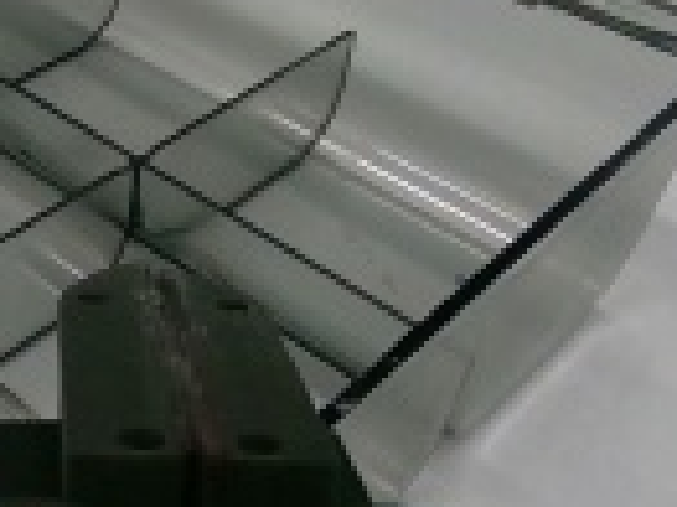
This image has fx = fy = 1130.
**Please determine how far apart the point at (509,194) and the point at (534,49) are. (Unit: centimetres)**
2.9

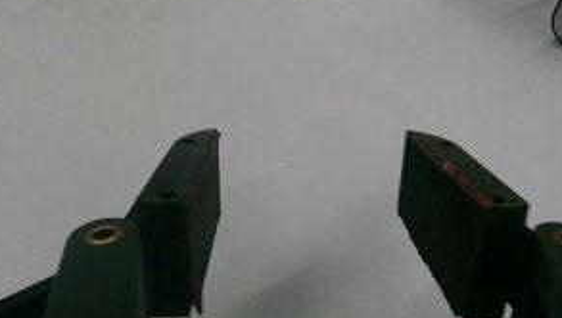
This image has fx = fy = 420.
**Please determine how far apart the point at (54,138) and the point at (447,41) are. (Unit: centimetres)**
19.7

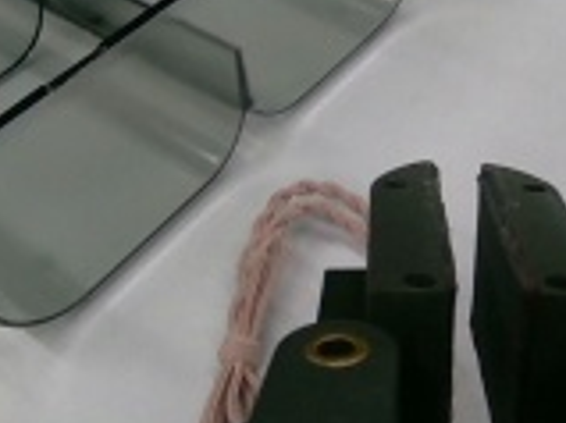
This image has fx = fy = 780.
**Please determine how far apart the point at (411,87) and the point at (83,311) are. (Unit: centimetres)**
8.2

